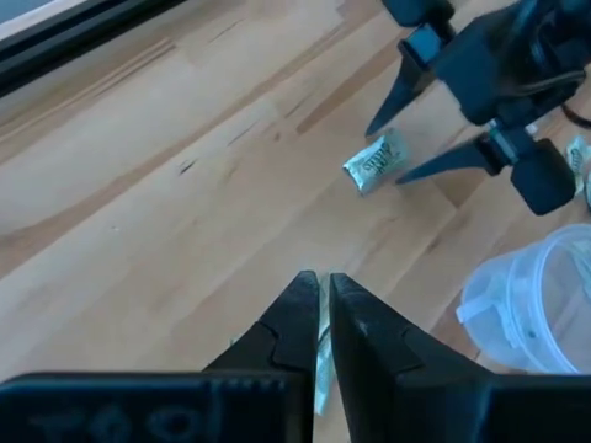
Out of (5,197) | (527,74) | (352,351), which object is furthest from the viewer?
(5,197)

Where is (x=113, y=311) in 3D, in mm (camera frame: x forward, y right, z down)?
(241, -111, 55)

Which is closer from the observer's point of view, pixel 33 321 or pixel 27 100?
pixel 33 321

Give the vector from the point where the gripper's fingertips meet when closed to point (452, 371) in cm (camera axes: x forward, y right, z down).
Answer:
(-5.1, 1.4, 0.2)

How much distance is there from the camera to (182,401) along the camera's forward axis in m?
0.035

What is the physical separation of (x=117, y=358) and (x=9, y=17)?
0.771ft

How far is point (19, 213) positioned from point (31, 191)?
1.5 cm

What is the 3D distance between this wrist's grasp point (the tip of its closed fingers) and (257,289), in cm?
16.9

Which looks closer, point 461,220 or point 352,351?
point 352,351

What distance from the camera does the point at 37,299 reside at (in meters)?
0.230

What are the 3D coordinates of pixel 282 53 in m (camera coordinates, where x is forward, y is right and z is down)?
(0.331, -0.011, -0.139)

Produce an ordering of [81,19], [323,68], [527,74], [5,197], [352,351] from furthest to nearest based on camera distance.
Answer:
[323,68] > [81,19] > [5,197] > [527,74] > [352,351]

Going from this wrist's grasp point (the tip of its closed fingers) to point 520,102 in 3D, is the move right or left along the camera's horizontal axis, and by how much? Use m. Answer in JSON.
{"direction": "right", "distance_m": 0.118}

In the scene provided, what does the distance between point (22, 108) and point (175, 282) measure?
0.491 ft

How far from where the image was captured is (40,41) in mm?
258

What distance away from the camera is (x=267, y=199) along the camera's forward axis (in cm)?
29.2

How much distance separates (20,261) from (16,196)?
41 mm

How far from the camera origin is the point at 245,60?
12.52 inches

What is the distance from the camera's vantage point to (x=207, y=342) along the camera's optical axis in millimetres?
253

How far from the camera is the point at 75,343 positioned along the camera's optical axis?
23.0cm

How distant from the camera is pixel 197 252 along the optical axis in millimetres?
266

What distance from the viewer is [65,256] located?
0.241 m

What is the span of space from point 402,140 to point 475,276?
5.06 inches

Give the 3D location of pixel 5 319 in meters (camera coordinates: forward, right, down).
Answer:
(0.222, -0.165, 0.056)

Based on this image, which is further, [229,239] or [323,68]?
[323,68]

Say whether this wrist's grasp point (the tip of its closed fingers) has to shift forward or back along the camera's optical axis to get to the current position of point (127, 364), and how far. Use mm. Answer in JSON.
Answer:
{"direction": "forward", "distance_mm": 126}

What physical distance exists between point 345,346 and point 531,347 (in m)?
0.217
